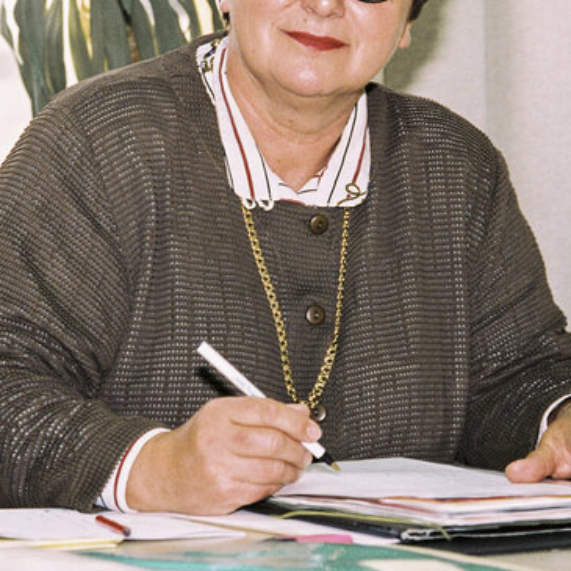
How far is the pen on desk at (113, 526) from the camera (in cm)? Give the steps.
Endpoints: (95, 515), (131, 536)
Real size ≈ 3.1 cm
Apparent size = √((131 − 95)² + (536 − 515)²) = 42 px
Focal length ≈ 1340 px
Distance from the camera = focal length × real size ÷ apparent size = 1340 × 3.1 ÷ 42 = 98.9 cm
